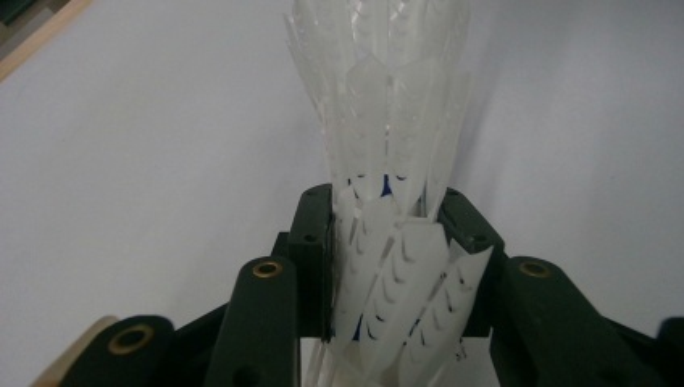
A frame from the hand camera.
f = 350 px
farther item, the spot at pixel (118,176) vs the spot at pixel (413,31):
the spot at pixel (118,176)
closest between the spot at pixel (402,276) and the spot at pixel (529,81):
the spot at pixel (402,276)
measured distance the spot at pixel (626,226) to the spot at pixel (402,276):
0.09 meters
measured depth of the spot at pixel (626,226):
0.12 meters
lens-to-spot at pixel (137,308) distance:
0.15 meters
